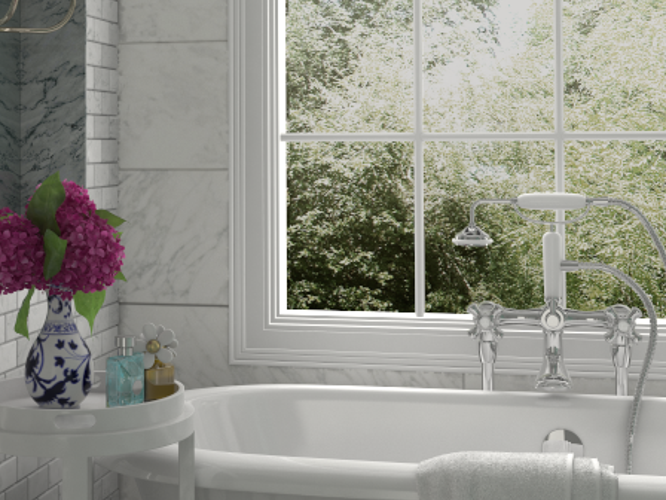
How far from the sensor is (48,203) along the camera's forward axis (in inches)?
100

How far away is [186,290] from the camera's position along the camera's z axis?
378 cm

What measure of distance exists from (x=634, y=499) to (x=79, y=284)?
1.10m

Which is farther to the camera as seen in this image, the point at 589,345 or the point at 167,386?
the point at 167,386

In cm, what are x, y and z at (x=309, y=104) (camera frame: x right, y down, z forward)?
(-15, -97, 883)

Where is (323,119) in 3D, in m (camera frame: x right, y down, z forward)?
(-0.06, -0.87, 8.82)

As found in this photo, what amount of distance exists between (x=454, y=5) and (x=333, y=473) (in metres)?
6.38

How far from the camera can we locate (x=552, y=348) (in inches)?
136

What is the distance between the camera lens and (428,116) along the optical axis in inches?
343

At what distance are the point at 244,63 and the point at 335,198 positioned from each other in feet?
16.9

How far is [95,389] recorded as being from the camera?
2.80m

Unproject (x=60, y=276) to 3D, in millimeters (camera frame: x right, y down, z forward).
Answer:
(-527, 51, 2535)

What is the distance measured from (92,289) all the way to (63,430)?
1.03 ft

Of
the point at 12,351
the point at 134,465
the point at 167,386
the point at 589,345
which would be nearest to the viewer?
the point at 134,465

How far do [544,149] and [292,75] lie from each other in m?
1.74

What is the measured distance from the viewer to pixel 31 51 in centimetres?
351

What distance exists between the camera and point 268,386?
3.47 m

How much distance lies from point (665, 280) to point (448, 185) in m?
1.48

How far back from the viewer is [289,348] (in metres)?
3.74

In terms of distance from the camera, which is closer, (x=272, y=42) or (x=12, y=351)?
(x=12, y=351)

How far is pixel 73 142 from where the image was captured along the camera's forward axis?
3.51 metres

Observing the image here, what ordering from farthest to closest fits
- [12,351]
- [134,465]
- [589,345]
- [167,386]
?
[167,386], [589,345], [12,351], [134,465]

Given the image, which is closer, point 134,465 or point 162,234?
point 134,465
